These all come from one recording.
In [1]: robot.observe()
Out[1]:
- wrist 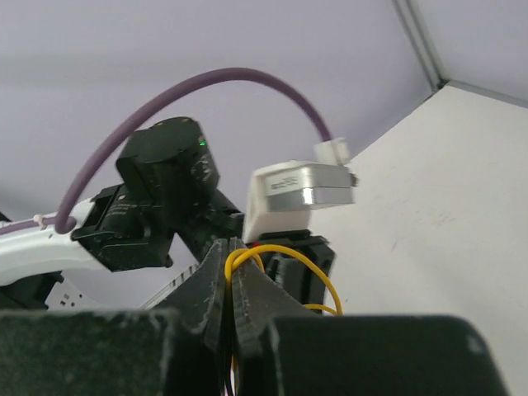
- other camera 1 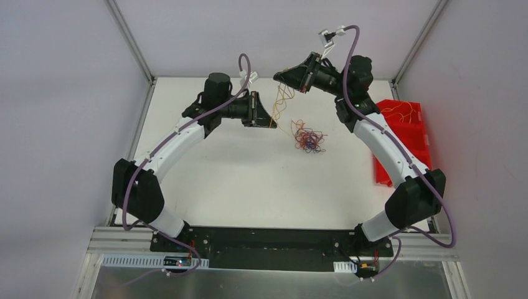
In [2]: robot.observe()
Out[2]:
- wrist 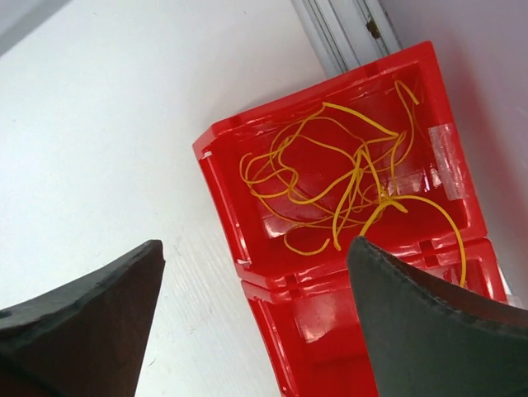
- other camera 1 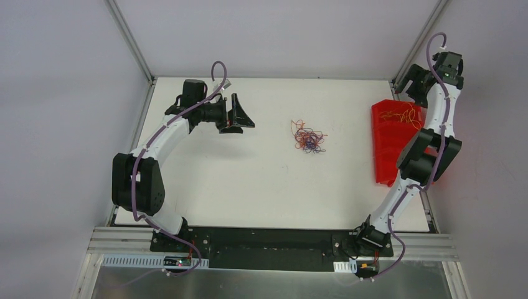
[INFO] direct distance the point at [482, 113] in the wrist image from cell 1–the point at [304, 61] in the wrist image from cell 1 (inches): 14
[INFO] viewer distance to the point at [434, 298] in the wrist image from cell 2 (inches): 3
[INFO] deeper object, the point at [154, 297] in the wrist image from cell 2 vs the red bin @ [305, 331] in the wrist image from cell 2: red bin @ [305, 331] in the wrist image from cell 2
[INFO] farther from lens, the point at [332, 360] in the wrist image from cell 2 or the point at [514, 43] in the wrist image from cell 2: point at [332, 360] in the wrist image from cell 2
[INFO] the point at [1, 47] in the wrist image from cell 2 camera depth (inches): 14
